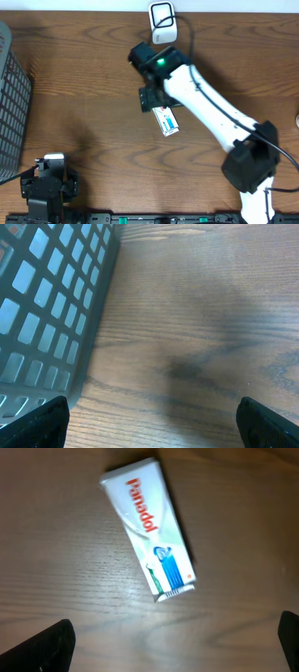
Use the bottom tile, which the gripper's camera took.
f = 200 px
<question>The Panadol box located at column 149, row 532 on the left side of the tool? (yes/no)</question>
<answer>yes</answer>
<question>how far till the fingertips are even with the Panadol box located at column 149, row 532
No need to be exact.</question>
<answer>approximately 0.11 m</answer>
